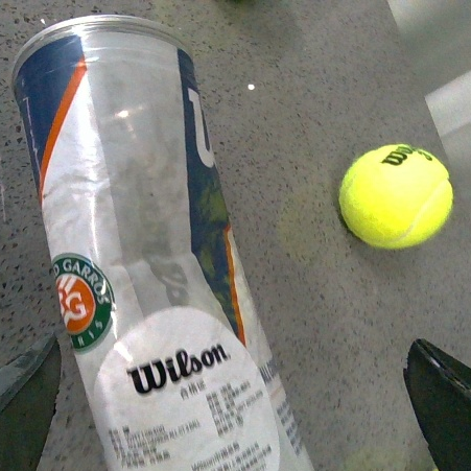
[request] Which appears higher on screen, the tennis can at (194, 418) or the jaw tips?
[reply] the jaw tips
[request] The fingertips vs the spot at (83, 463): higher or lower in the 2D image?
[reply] higher
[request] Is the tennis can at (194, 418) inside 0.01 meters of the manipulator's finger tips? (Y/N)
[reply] N
